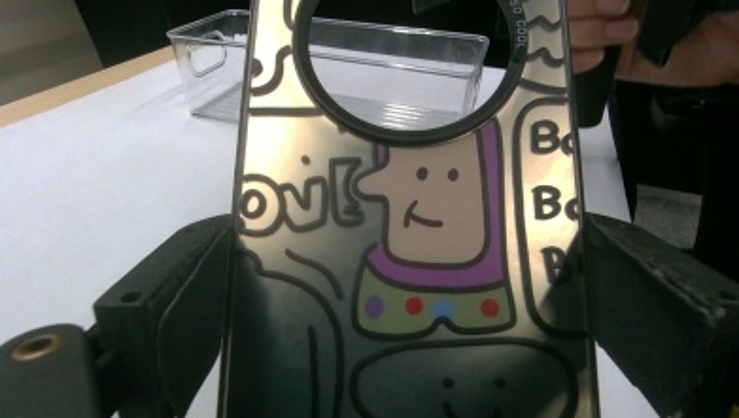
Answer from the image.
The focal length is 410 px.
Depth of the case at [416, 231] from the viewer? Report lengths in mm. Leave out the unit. 84
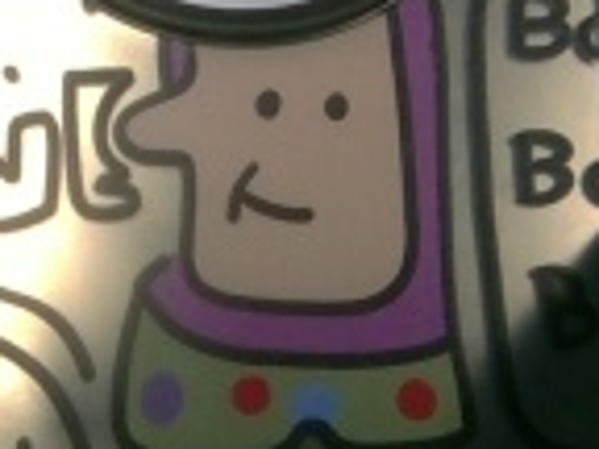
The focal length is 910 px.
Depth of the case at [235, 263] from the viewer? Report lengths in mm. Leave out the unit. 84
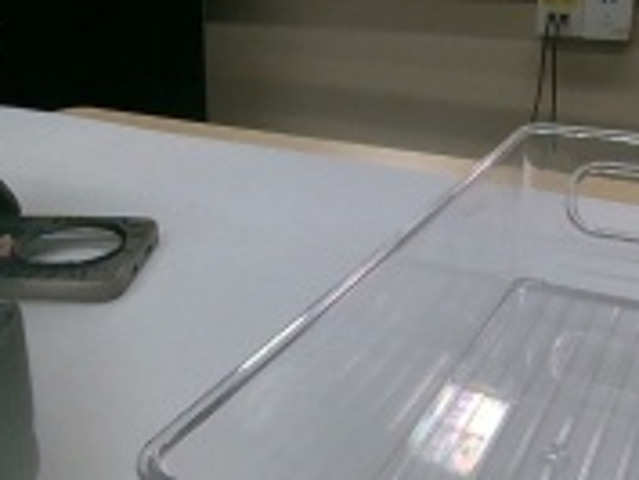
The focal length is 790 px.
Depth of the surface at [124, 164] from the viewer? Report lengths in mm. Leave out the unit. 550
